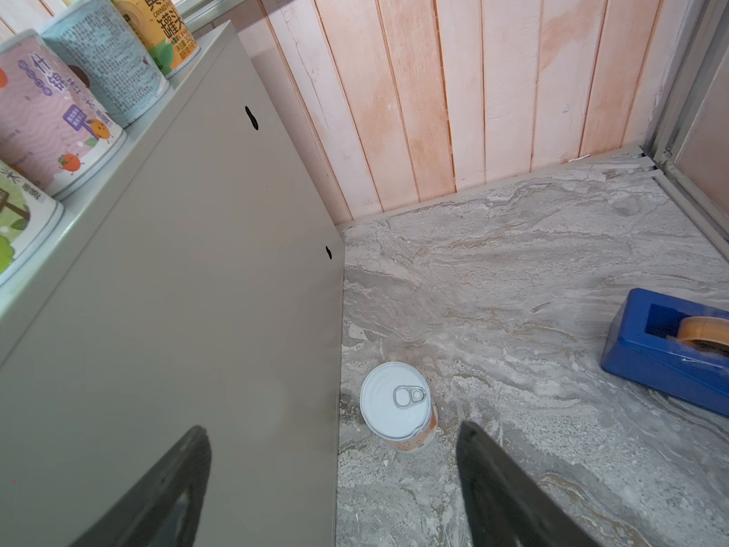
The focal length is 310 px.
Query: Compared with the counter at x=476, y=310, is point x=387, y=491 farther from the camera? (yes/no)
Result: no
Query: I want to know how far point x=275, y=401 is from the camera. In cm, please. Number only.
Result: 26.5
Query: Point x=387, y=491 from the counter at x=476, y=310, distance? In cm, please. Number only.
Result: 23.1
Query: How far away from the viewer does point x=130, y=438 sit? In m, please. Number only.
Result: 0.137
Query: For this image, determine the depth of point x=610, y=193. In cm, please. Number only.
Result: 47.1
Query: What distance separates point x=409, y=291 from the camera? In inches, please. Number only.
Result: 18.7
